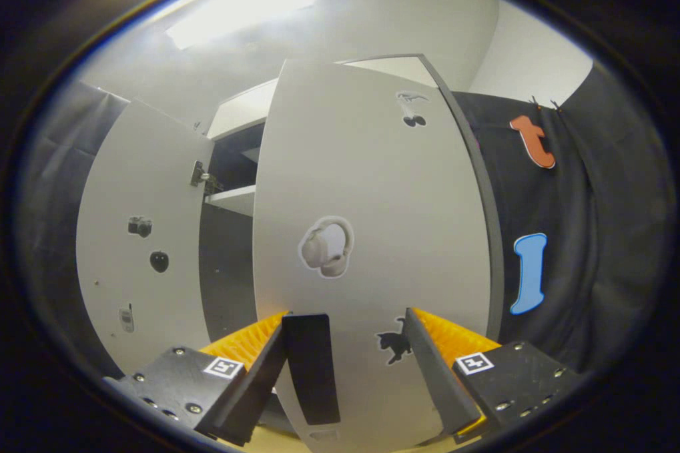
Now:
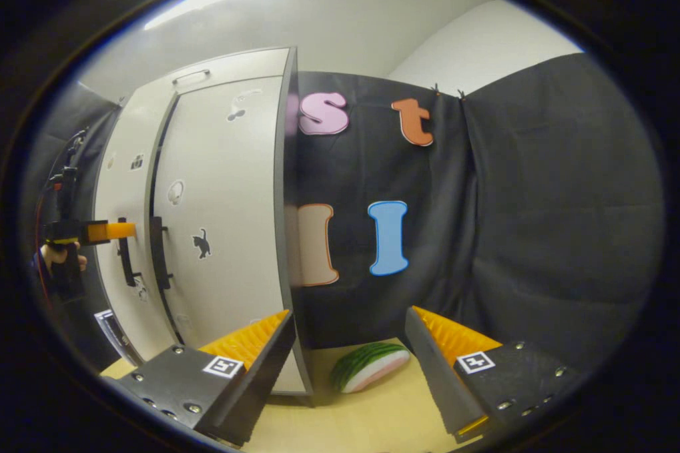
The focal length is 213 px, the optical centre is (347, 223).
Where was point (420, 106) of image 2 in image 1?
[533, 123]
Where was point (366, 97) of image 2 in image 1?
[484, 117]
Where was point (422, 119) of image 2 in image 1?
[540, 137]
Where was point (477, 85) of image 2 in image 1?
[565, 93]
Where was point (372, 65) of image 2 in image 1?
[448, 83]
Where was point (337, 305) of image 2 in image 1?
hidden
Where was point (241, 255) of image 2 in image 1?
hidden
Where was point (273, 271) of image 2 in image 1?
hidden
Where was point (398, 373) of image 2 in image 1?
out of view
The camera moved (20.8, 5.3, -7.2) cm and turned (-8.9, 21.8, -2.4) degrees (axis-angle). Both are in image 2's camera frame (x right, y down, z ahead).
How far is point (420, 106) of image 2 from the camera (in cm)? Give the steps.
Same point in image 1: (533, 123)
Lens distortion: too large to triangulate
Depth ≈ 74.6 cm
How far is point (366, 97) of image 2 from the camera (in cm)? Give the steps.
Same point in image 1: (484, 117)
Lens distortion: too large to triangulate
Depth ≈ 70.7 cm
